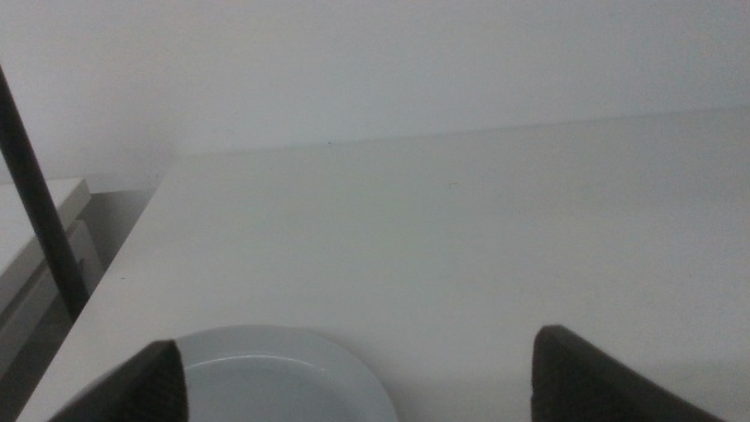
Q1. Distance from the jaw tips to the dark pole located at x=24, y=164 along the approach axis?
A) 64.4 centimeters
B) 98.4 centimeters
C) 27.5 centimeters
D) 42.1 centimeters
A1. C)

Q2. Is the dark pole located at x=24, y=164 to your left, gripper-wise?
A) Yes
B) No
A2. A)

